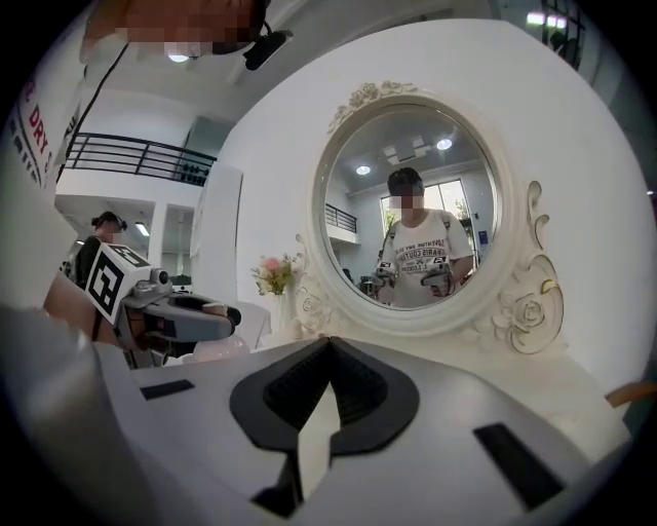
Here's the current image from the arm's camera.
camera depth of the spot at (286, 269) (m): 0.507
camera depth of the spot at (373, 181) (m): 0.384
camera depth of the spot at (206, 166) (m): 2.532
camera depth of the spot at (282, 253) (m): 0.578
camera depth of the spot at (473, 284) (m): 0.219
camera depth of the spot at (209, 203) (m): 0.889
